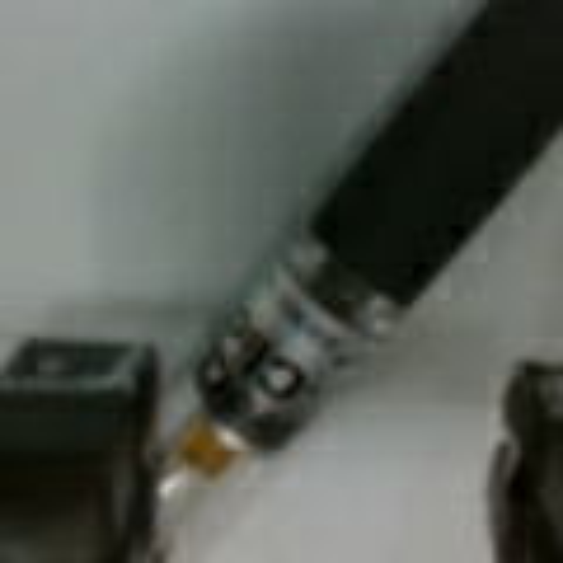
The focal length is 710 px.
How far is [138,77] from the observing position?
65 millimetres

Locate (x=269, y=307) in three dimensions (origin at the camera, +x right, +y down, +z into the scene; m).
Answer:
(-0.003, 0.000, 0.063)

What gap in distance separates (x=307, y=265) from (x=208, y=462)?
0.022 metres

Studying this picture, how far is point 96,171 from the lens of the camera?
68 mm

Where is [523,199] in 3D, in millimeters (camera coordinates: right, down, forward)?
(21, -10, 69)

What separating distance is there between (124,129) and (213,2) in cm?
1.4

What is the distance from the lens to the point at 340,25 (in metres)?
0.063

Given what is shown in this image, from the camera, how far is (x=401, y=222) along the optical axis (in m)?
0.059

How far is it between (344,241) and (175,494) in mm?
31

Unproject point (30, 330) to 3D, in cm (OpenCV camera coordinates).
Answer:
(-2.8, 0.3, 7.4)

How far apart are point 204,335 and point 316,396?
0.016 meters

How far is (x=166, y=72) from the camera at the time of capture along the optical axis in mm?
64

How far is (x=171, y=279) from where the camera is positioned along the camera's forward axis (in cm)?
7.1

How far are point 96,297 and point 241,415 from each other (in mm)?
20

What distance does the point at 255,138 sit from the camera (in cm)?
6.6

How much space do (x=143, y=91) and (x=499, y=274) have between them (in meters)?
0.038

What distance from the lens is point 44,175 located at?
6.8 cm

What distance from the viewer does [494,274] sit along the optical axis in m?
0.071
